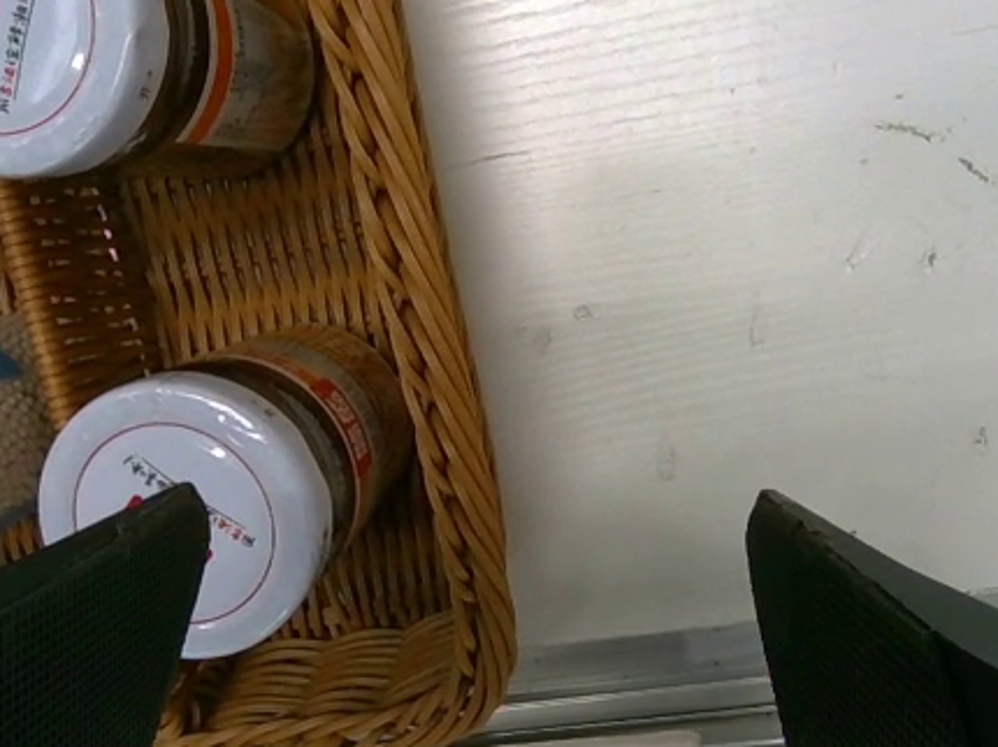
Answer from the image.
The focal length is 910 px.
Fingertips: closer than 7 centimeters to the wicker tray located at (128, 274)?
No.

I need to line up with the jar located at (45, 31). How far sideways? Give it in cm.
Close to 8.2 centimeters to the left.

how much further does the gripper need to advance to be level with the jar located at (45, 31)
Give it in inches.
3.2 inches in the pointing direction.

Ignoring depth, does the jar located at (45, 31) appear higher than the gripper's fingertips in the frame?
Yes.

